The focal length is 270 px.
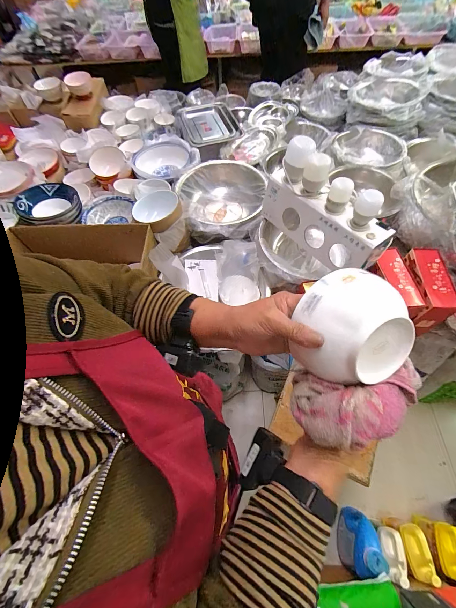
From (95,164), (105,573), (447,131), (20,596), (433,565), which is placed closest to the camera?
(20,596)

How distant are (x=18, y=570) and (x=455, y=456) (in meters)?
1.583

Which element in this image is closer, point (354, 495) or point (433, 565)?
point (433, 565)

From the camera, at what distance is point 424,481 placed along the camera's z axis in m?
1.089

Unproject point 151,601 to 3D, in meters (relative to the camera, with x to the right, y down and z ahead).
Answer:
(-0.050, 0.195, 0.175)

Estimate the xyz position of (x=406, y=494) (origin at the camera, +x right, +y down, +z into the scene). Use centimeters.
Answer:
(72.2, 77.0, 107.9)

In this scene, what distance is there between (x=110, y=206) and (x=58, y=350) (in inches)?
36.08

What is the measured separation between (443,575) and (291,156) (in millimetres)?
1393

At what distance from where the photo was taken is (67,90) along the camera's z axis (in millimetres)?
1227

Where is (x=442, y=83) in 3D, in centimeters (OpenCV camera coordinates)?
(106.2, -109.3, 132.1)

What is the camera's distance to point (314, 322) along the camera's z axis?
0.297 m

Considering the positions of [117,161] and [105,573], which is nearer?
[105,573]

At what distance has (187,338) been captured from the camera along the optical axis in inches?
13.96

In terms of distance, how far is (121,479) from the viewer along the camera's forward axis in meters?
0.197

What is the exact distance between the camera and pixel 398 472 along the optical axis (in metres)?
1.125

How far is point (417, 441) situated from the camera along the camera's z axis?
1184 millimetres

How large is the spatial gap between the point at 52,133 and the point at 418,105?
1666 mm

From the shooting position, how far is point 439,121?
1.227m

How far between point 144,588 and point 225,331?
224 mm

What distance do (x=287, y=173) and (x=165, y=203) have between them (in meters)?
0.411

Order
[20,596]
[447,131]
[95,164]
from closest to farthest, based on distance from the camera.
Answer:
[20,596]
[95,164]
[447,131]

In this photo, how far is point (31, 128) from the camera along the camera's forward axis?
47.93 inches
